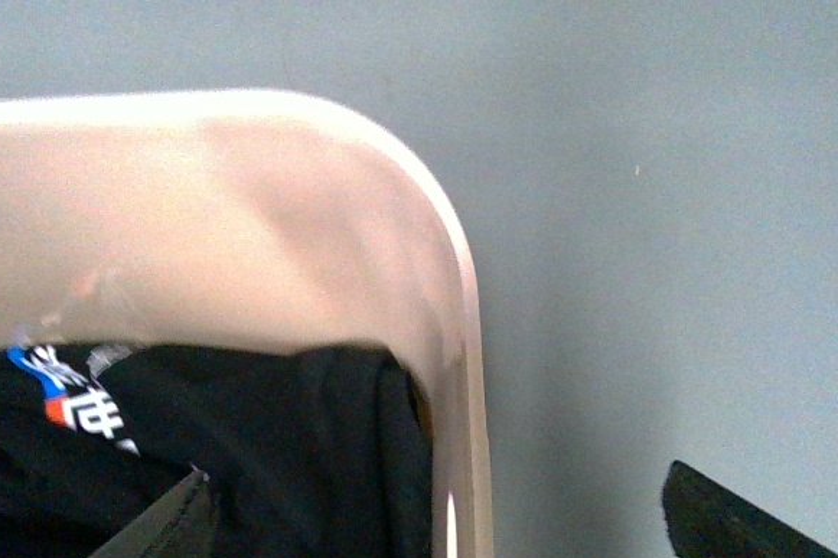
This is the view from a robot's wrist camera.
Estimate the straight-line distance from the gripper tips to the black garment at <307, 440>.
16.1 centimeters.
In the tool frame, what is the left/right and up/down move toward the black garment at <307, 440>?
3.9 centimeters to the left and 9.2 centimeters down.
